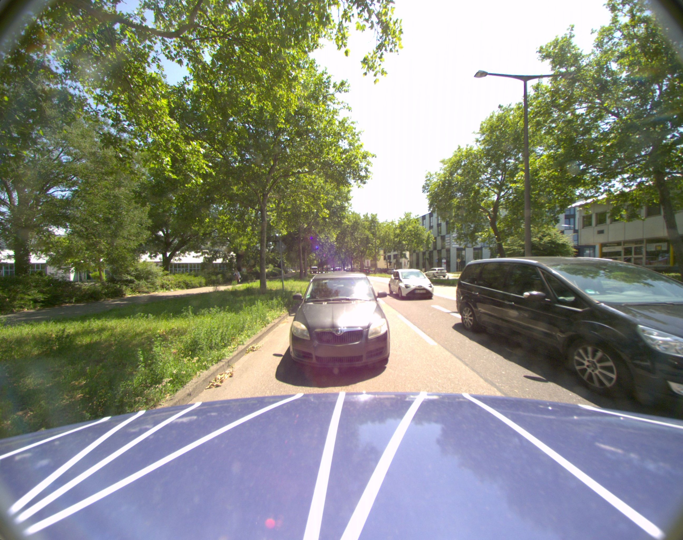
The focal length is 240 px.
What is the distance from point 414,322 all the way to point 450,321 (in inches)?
44.0

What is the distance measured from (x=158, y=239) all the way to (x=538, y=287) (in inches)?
1302

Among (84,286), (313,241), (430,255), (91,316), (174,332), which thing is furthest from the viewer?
(430,255)

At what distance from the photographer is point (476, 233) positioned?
105 feet

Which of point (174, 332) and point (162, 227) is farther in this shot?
point (162, 227)

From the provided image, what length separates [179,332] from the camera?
5948 mm

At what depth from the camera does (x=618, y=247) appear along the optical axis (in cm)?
2564

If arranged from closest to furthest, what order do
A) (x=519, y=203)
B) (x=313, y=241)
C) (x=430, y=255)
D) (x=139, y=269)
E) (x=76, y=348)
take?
(x=76, y=348) → (x=139, y=269) → (x=519, y=203) → (x=313, y=241) → (x=430, y=255)

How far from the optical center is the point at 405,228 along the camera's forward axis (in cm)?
5866

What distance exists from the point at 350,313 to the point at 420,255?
78.1m

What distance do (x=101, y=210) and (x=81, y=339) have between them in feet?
28.4

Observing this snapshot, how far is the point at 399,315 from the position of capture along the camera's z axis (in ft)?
27.5

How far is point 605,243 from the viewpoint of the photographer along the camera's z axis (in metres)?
26.7

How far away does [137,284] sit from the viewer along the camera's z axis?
14.5 meters

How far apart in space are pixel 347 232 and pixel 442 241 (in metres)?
28.1

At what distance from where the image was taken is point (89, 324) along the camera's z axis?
6.78 meters

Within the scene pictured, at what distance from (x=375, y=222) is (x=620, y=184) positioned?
4009cm

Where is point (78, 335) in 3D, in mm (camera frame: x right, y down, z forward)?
(-6293, 1491, 5702)

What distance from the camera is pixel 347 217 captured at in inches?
1362

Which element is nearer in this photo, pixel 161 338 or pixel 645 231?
pixel 161 338

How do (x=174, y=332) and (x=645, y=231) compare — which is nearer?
(x=174, y=332)

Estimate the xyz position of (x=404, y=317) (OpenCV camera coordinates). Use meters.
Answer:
(2.08, 1.51, 8.06)

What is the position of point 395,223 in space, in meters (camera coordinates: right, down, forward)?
(14.68, -13.58, 66.62)
